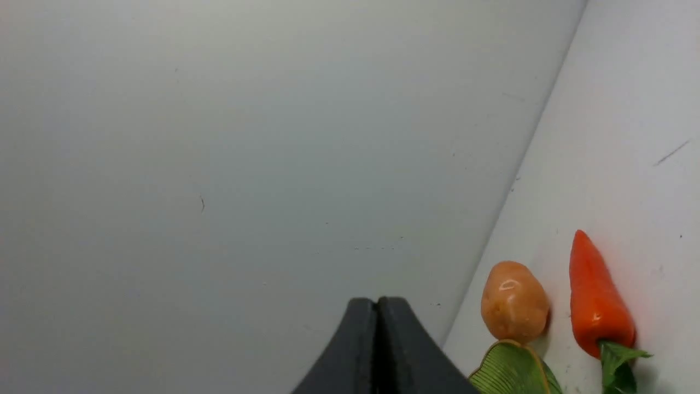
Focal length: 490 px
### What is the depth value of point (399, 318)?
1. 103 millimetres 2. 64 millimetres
1

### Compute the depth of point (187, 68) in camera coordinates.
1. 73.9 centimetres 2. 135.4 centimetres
1

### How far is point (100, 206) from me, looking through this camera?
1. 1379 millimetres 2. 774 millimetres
2

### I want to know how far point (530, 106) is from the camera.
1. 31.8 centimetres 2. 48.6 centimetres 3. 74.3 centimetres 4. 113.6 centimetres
3

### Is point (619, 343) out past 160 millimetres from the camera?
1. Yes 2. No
1

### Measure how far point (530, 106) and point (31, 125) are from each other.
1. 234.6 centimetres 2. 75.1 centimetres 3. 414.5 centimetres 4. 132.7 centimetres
2

